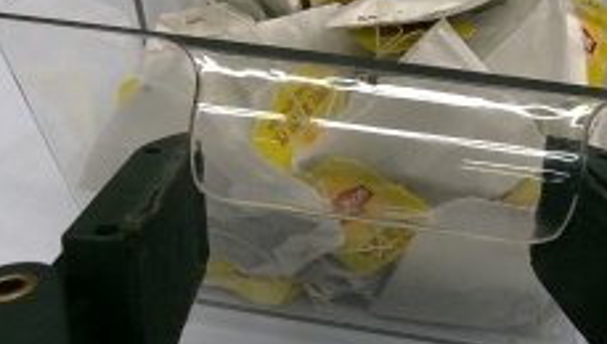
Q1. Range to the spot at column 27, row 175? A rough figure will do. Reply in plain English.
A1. Depth: 0.21 m.

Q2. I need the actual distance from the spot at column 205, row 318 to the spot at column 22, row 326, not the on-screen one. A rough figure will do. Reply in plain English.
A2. ~0.12 m

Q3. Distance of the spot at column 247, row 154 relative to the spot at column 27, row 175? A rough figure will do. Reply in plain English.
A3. Around 0.15 m.

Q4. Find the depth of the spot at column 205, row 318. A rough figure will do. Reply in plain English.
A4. Maybe 0.18 m.

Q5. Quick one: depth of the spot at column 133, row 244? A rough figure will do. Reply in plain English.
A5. Roughly 0.07 m.

